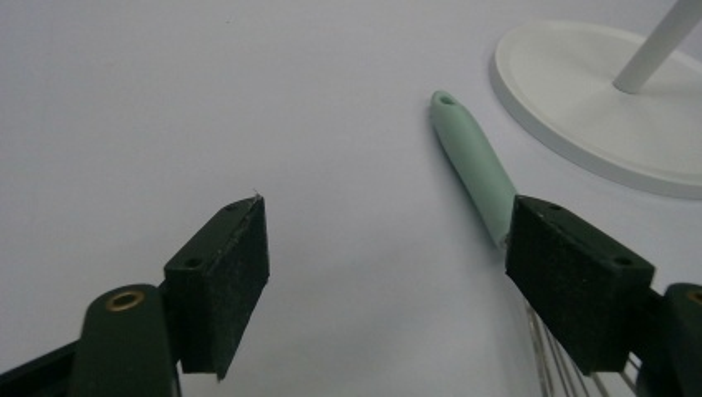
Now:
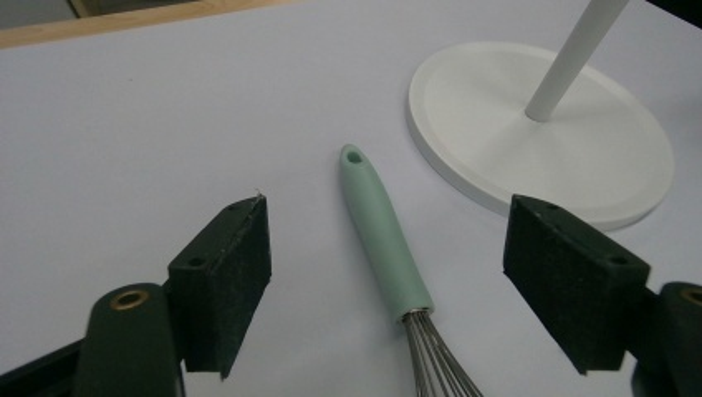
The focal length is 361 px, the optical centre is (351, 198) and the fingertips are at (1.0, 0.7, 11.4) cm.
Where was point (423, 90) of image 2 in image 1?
[508, 54]
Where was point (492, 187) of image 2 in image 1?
[581, 142]
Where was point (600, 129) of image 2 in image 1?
[693, 106]
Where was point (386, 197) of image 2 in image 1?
[482, 133]
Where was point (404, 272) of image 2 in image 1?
[507, 197]
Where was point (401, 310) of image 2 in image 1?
[504, 230]
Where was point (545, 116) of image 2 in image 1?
[634, 89]
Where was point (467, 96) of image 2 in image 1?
[554, 65]
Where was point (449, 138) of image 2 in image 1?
[537, 96]
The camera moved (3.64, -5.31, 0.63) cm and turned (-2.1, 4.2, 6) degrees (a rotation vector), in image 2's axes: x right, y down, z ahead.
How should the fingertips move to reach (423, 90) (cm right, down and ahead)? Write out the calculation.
In image 1: (508, 54)
Lens distortion: small
Corrected for the turn = (508, 54) rotated by (2.1, -4.2, -6) degrees = (464, 28)
Shift in y = 28 − 90 = -62 px
Pixels from centre = 28 − 198 = -170 px
Depth = (focal length × move down − pixels from centre × move ahead) / shift = (361 × (-5.31) − (-170) × 0.63) / (-62) = (-1916.91 − (-107.1)) / (-62) = -1809.81 / (-62) = 29.2 cm
Right of the camera ≈ 5.8 cm
Down from the camera ≈ -8.9 cm
From the fingertips = (right, down, depth) − fingertips = (5.8, -8.9, 29.2) − (1.0, 0.7, 11.4) = (4.8, -9.6, 17.8) cm
Between the fingers? no
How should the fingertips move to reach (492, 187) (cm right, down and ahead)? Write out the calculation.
In image 1: (581, 142)
Lens distortion: small
Corrected for the turn = (581, 142) rotated by (2.1, -4.2, -6) degrees = (540, 109)
Shift in y = 109 − 187 = -78 px
Pixels from centre = 109 − 198 = -89 px
Depth = (focal length × move down − pixels from centre × move ahead) / shift = (361 × (-5.31) − (-89) × 0.63) / (-78) = (-1916.91 − (-56.07)) / (-78) = -1860.84 / (-78) = 23.9 cm
Right of the camera = (x − centre x) × depth / focal length = (492 − 351) × 23.9 / 361 = 9.3 cm
Down from the camera = (y − centre y) × depth / focal length = (187 − 198) × 23.9 / 361 = -0.7 cm
From the fingertips = (right, down, depth) − fingertips = (9.3, -0.7, 23.9) − (1.0, 0.7, 11.4) = (8.3, -1.4, 12.5) cm
Between the fingers? no
